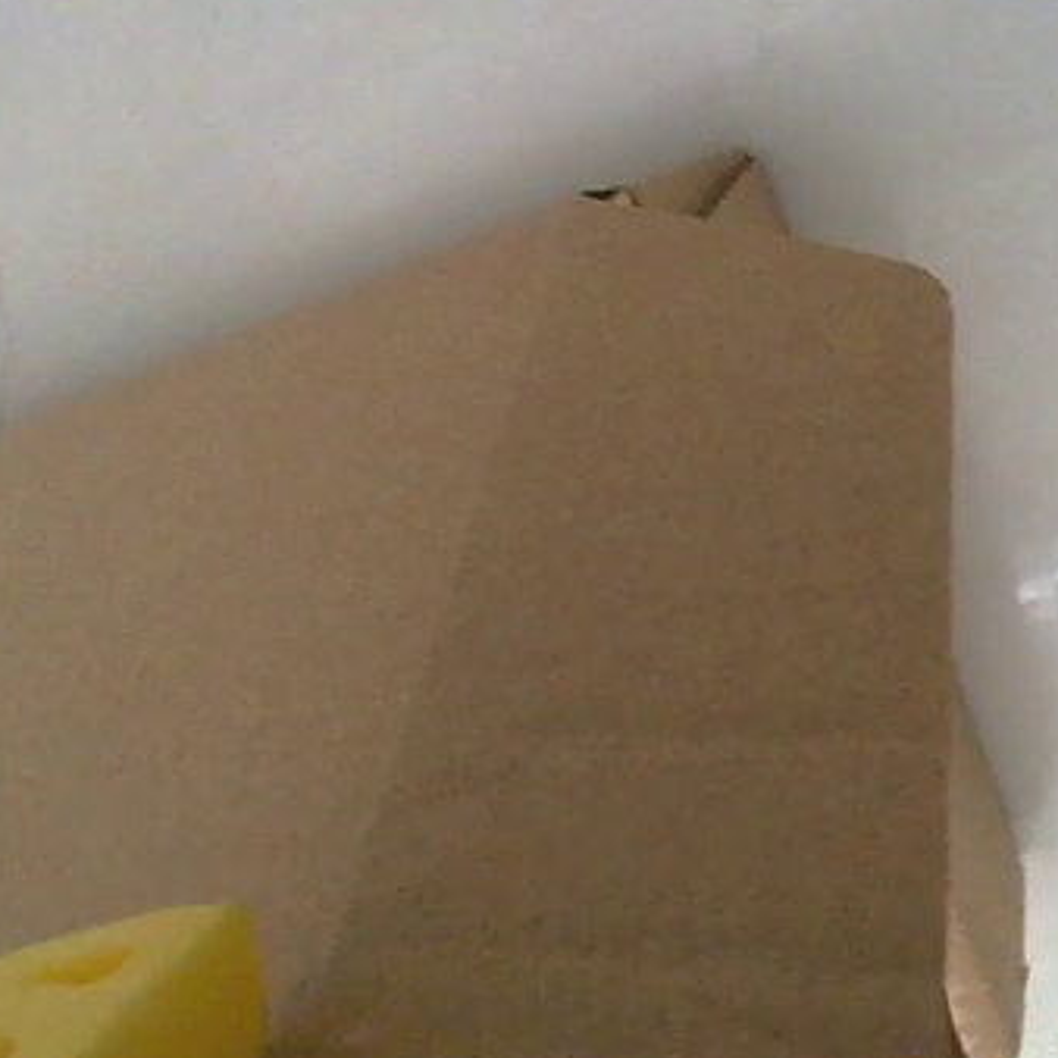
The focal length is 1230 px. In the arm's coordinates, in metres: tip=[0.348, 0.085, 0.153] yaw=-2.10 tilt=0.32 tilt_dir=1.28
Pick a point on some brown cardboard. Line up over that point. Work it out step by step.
Brown cardboard: at (643, 511)
Going straight down, the gripper lands at: (684, 968)
Offset right in the image ≈ -0.017 m
Offset up in the image ≈ 0.017 m
Image right, in the arm's axes = (cos(yaw), sin(yaw)) = (cos(-2.10), sin(-2.10)) = (-0.505, -0.863)
Image up, in the arm's axes = (-sin(yaw), cos(yaw)) = (0.863, -0.505)
Move = offset right * image right + offset up * image up = -0.017 * (-0.505, -0.863) + 0.017 * (0.863, -0.505) = (0.023, 0.006) m
Target = tip + move = (0.348, 0.085) + (0.023, 0.006) = (0.371, 0.091) m
Length of the move = sqrt(0.023^2 + 0.006^2) = 0.024 m
Lined up to begin with (within 0.02 m)? 0.024 >= 0.02, so no
